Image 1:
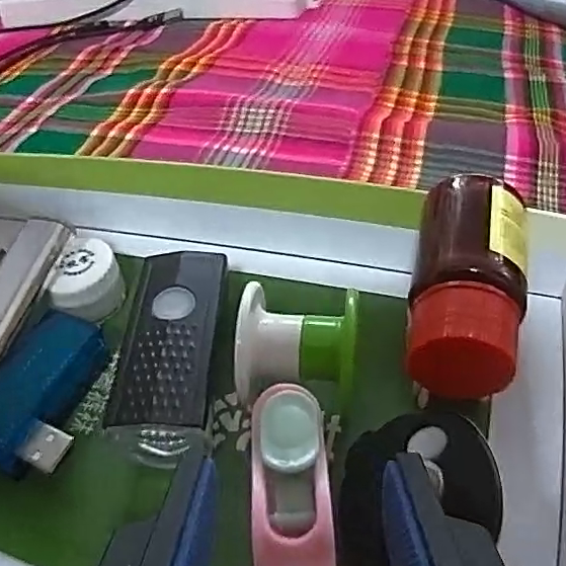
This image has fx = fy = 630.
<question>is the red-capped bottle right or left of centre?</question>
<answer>right</answer>
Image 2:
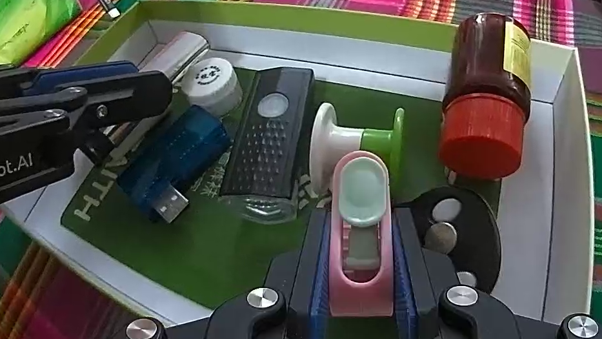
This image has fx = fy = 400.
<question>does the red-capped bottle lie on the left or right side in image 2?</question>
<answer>right</answer>
